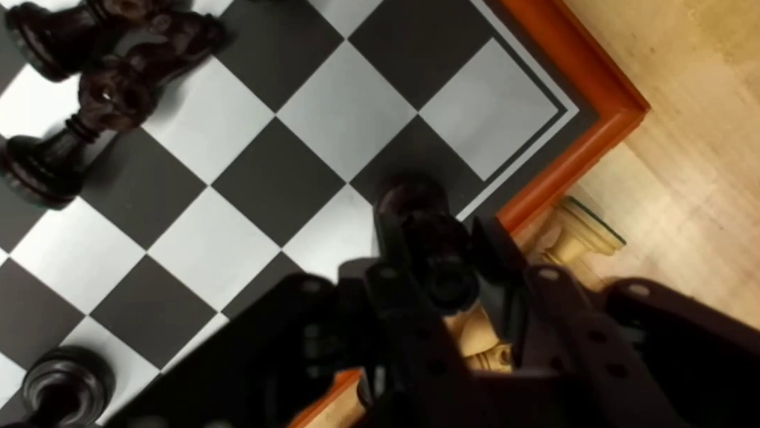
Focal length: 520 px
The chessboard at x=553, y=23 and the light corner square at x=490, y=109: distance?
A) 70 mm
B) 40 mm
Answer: B)
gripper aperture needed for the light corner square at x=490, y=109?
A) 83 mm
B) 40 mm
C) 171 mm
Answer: B)
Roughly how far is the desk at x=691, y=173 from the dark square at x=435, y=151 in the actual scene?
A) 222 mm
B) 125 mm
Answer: B)
